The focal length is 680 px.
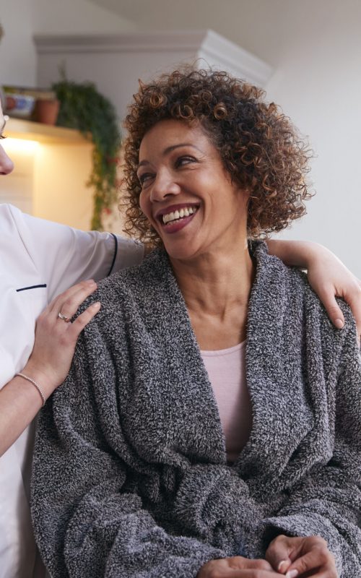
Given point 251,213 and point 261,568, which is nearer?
point 261,568

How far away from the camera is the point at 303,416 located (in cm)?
125

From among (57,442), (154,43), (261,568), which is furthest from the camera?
(154,43)

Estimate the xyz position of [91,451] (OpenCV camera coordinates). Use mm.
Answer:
(-161, 293, 1223)

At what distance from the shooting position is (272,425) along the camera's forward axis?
4.04 feet

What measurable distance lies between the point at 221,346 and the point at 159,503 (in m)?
0.32

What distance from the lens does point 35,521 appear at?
1200mm

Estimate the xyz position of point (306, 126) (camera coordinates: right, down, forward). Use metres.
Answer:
(0.69, -0.90, 3.72)

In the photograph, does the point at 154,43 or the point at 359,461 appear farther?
the point at 154,43

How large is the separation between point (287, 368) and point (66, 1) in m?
3.17

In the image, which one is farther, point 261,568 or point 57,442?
point 57,442

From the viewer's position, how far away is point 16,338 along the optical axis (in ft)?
4.00

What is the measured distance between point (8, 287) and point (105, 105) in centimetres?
241

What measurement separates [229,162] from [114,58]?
7.90 feet

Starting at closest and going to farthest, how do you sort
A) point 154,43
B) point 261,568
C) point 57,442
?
point 261,568 → point 57,442 → point 154,43

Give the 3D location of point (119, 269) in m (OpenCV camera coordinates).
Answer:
(-0.14, -0.04, 1.54)

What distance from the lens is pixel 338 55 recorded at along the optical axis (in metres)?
3.64

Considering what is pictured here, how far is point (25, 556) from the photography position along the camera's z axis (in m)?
1.27

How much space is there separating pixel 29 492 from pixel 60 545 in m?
0.15

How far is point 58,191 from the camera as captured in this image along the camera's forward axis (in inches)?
146

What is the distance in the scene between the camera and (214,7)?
389cm

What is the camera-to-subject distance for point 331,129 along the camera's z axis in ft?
12.0

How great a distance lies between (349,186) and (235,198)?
7.91 ft
